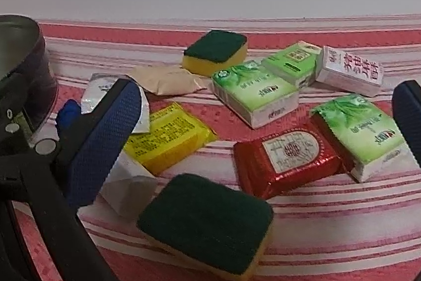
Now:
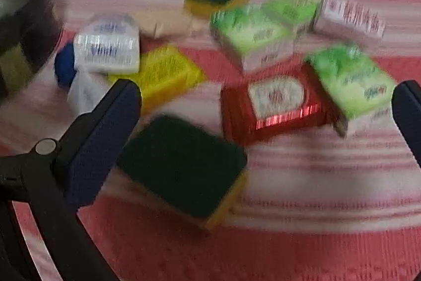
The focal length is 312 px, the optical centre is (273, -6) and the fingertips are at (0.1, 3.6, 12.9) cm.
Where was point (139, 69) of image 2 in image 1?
[149, 129]
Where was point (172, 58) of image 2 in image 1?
[179, 117]
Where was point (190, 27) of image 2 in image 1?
[192, 84]
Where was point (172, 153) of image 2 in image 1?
[200, 212]
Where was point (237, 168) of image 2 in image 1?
[265, 223]
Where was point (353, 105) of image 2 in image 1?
[366, 151]
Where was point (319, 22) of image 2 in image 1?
[321, 74]
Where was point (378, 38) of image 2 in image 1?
[379, 84]
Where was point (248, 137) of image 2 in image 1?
[269, 190]
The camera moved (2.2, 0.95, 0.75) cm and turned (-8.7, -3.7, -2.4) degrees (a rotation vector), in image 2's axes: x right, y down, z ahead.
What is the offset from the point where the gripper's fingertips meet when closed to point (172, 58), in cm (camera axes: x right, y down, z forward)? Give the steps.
Match in image 1: (179, 117)
Lens distortion: too large to triangulate
Depth by eye ≈ 26.7 cm
Right of the camera ≈ -9.1 cm
Down from the camera ≈ 5.8 cm
Offset = (right, down, depth) - fingertips = (-9.1, 5.8, 26.7) - (0.1, 3.6, 12.9) = (-9.2, 2.2, 13.8) cm
Would the fingertips close on that exact spot? no
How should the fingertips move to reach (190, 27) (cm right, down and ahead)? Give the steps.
Match in image 1: (192, 84)
Lens distortion: too large to triangulate
Depth by eye ≈ 34.0 cm
Right of the camera ≈ -9.3 cm
Down from the camera ≈ 3.6 cm
Offset = (right, down, depth) - fingertips = (-9.3, 3.6, 34.0) - (0.1, 3.6, 12.9) = (-9.4, 0.0, 21.1) cm
Would the fingertips close on that exact spot? no
